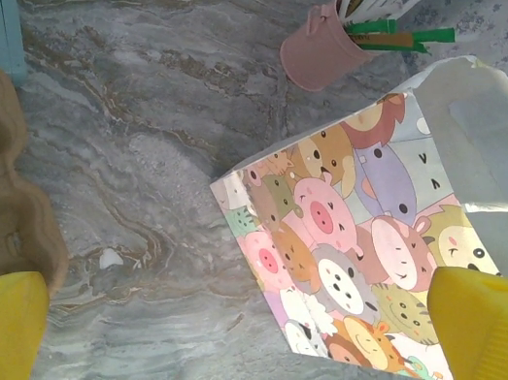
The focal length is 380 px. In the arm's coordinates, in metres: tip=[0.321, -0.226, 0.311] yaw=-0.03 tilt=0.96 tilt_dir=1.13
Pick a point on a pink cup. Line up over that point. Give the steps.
Pink cup: pixel (319, 54)
Spot straight below the gripper: (68, 301)
Offset right in the image ≈ 0.250 m
Offset up in the image ≈ 0.303 m
Image right, in the arm's axes = (cos(yaw), sin(yaw)) = (cos(-0.03), sin(-0.03)) = (1.000, -0.030)
Image up, in the arm's axes = (-sin(yaw), cos(yaw)) = (0.030, 1.000)
Move = offset right × image right + offset up × image up = 0.250 × (1.000, -0.030) + 0.303 × (0.030, 1.000) = (0.259, 0.295) m
Target = tip + move = (0.321, -0.226) + (0.259, 0.295) = (0.580, 0.069) m
Length of the move = √(0.259² + 0.295²) = 0.393 m
Lined up before the move (within 0.02 m)? 0.393 ≥ 0.02, so no
